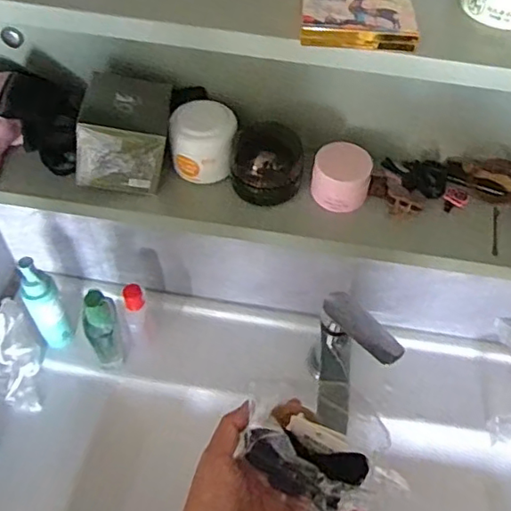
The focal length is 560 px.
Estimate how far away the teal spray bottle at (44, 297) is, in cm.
70.2
